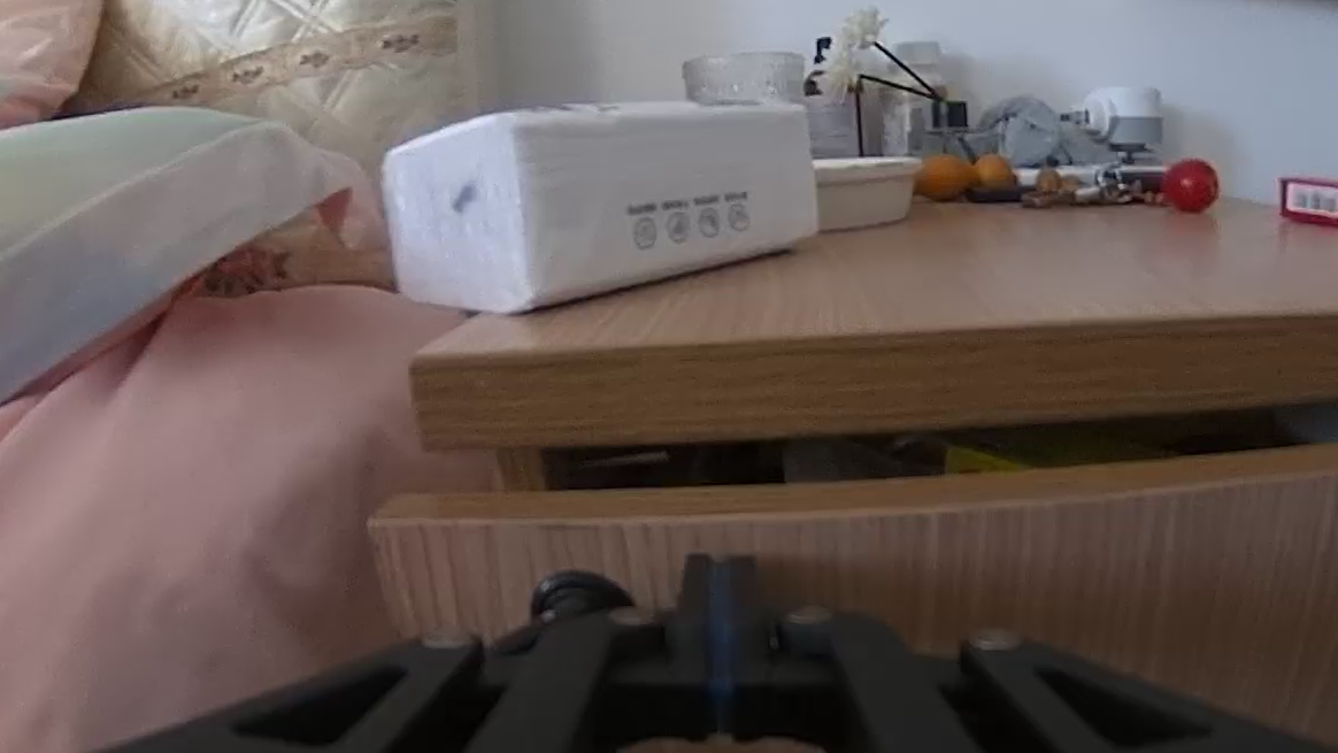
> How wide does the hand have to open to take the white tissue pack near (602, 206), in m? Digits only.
0.057
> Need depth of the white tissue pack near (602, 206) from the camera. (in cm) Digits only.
25.0
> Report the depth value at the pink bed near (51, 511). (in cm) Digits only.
18.7
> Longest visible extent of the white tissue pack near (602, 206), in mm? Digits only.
159
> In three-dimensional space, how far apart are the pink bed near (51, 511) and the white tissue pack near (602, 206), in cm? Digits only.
19.4
